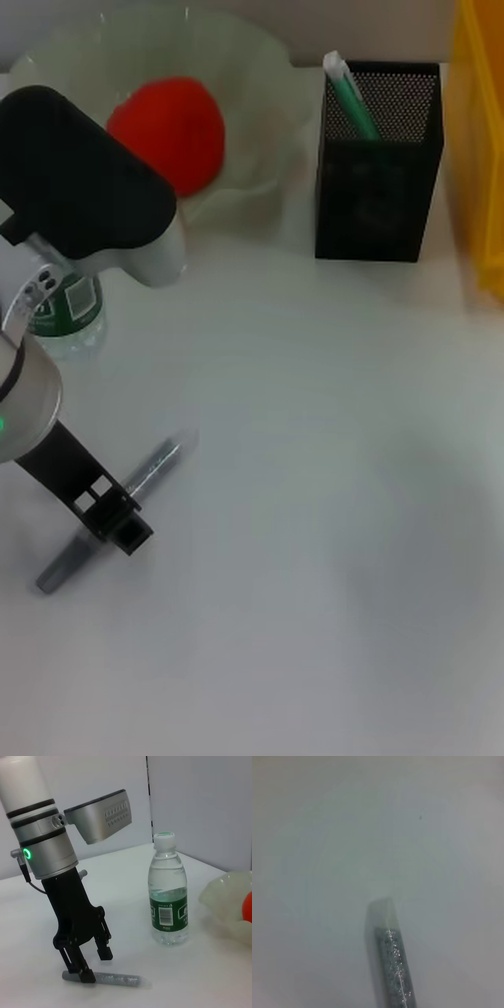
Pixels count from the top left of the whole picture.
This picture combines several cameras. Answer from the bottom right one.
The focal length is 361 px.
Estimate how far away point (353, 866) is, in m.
0.228
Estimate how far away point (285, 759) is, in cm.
24.6
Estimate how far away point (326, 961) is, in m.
0.214
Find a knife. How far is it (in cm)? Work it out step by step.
Location: (392, 955)
Endpoints: (375, 958), (405, 952)
Size in the image = √((405 - 375)² + (958 - 952)²) = 31 px
Actual size ≈ 1.7 cm
Distance = focal length × actual size / size in the image = 361 × 1.7 / 31 = 19.8 cm
